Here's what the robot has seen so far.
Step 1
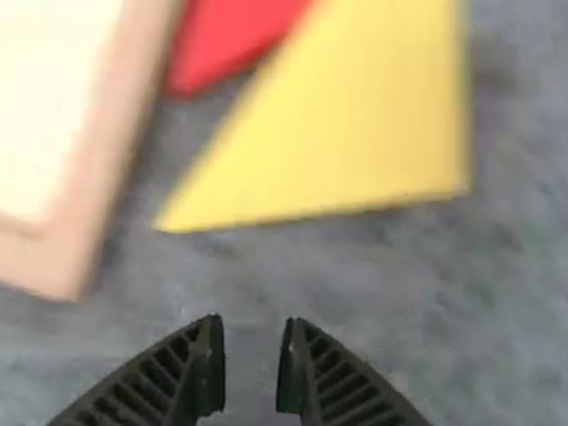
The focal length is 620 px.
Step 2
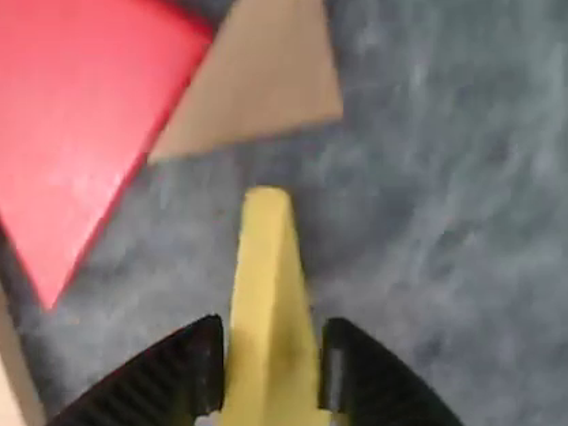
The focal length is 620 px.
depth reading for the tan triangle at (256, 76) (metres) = 0.108
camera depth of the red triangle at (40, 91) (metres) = 0.106
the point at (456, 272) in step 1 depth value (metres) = 0.146
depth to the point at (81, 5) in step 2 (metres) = 0.099
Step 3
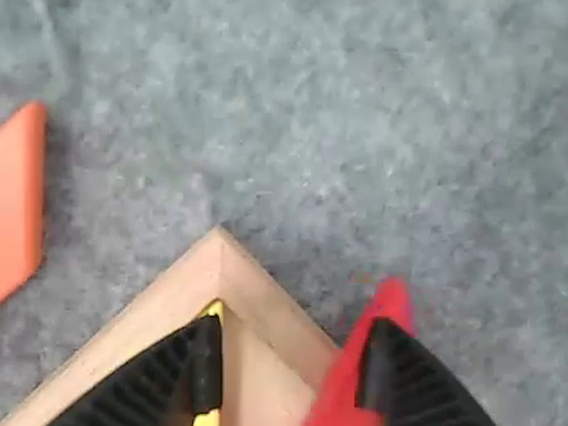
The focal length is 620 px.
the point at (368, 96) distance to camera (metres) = 0.134
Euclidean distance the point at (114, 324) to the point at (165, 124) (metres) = 0.045
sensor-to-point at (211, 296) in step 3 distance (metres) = 0.131
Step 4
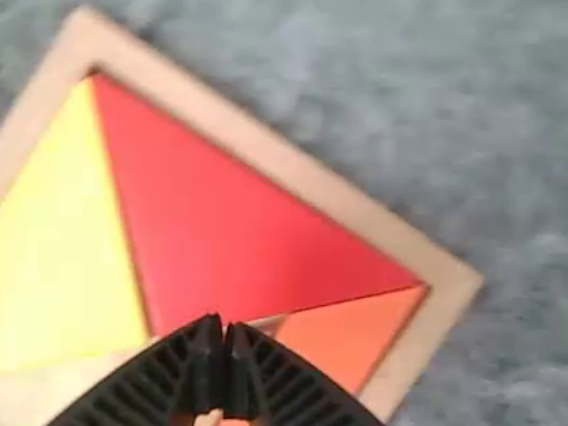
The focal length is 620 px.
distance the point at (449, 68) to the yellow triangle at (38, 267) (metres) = 0.118
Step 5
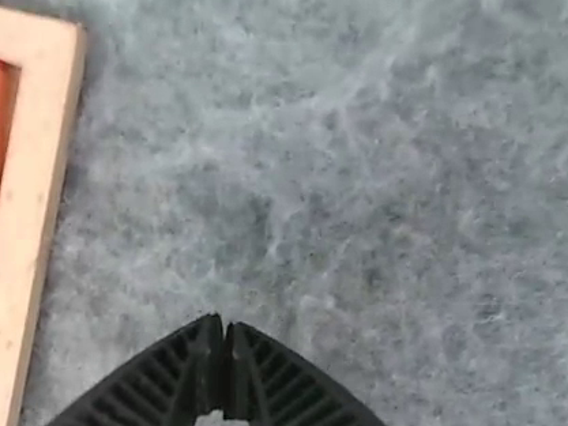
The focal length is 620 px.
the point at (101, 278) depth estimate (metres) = 0.133
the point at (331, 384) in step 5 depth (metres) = 0.105
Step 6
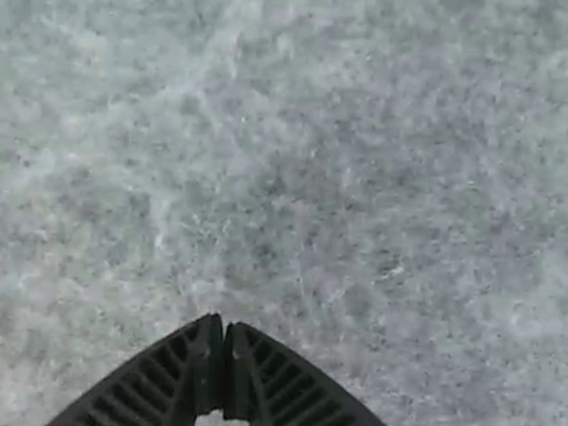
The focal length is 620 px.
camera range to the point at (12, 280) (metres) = 0.135
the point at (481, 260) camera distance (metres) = 0.143
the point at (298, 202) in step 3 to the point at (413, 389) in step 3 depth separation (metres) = 0.034
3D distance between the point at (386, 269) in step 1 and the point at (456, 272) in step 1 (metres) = 0.017
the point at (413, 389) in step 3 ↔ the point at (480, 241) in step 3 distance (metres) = 0.052
